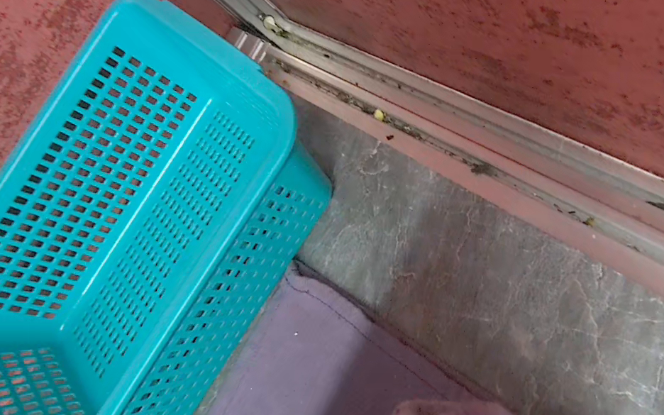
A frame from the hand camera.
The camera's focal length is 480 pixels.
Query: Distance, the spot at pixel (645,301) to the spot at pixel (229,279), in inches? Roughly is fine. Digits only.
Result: 11
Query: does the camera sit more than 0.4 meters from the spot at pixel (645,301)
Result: No.
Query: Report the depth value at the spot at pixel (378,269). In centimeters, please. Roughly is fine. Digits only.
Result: 37
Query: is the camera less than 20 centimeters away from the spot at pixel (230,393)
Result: No.
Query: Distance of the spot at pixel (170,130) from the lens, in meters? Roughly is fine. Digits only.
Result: 0.53
